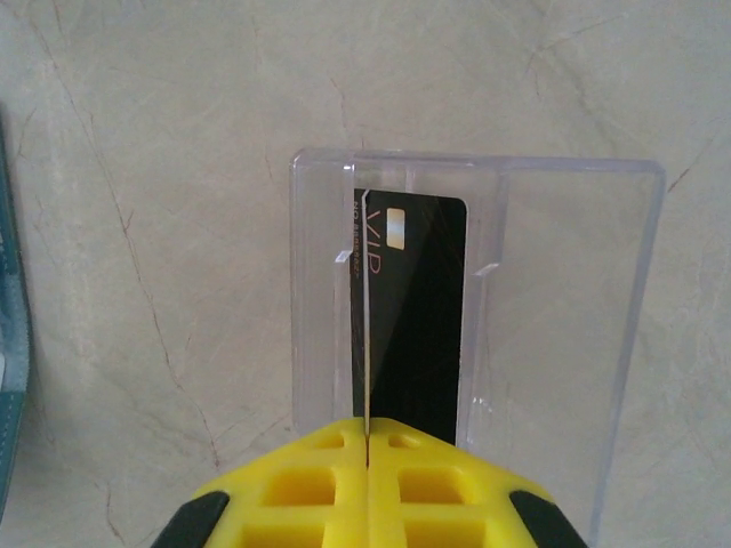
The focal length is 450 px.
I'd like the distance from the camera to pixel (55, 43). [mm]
137

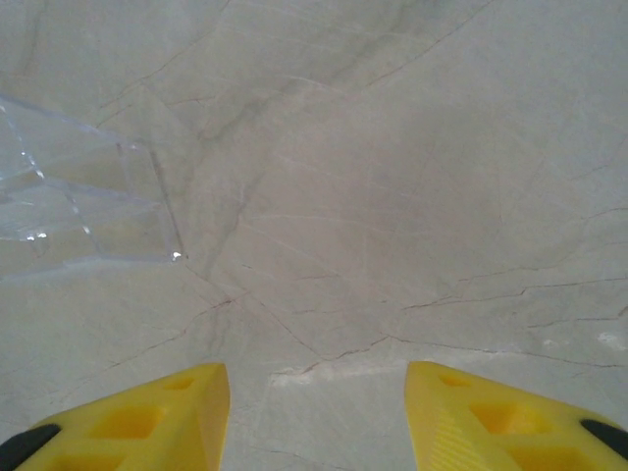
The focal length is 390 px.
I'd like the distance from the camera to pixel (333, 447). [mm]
204

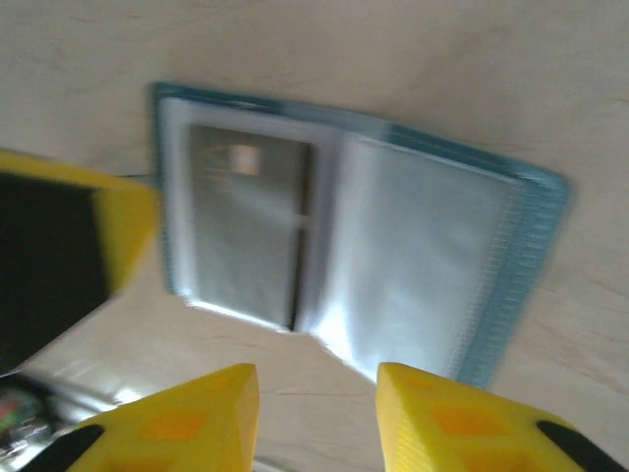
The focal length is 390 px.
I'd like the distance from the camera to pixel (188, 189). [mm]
164

